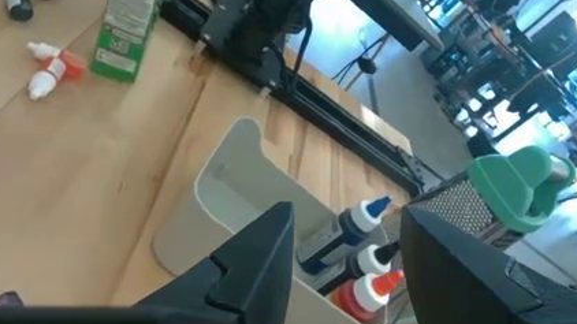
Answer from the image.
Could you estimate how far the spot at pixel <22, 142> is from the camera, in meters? 0.35 meters or so.
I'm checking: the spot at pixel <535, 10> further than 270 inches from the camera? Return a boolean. False
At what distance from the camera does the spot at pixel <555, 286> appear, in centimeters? Maybe 6 centimeters.
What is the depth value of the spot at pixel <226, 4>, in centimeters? I'd estimate 67 centimeters.
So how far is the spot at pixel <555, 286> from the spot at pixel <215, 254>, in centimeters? Just about 5 centimeters.
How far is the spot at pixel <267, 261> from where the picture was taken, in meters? About 0.07 meters from the camera.
